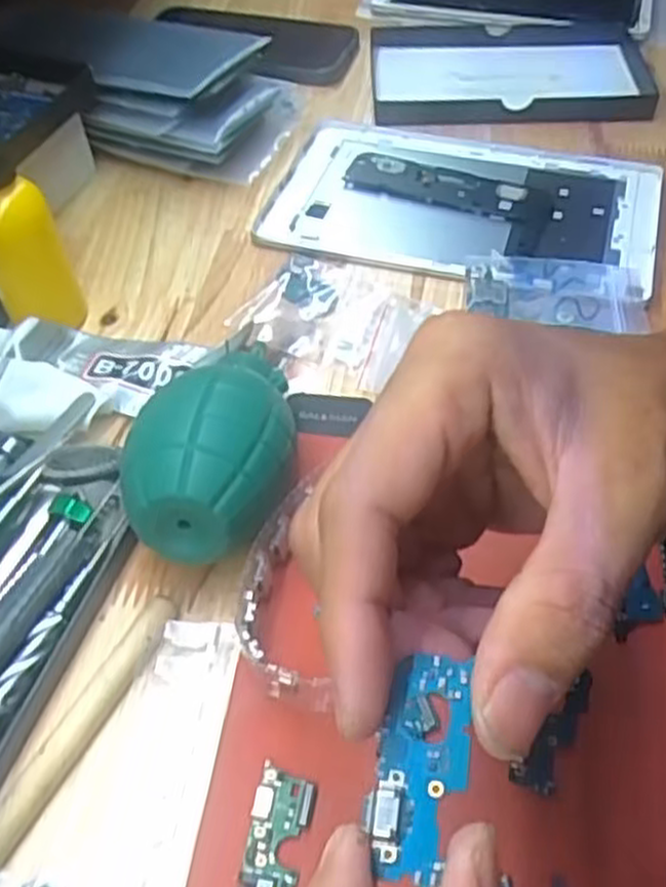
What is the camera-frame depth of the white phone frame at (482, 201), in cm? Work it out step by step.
Edges: (275, 190), (659, 245)
Real span across the line of sight ≈ 22.0 cm
Apparent span = √((659 - 275)² + (245 - 190)²) = 388 px
Focal length ≈ 800 px
Depth = focal length · real span / apparent span = 800 · 22.0 / 388 = 45.4 cm
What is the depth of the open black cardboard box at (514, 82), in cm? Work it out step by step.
Edges: (370, 78), (654, 76)
Real span across the line of sight ≈ 19.4 cm
Apparent span = √((654 - 370)² + (78 - 76)²) = 284 px
Depth = focal length · real span / apparent span = 800 · 19.4 / 284 = 54.6 cm
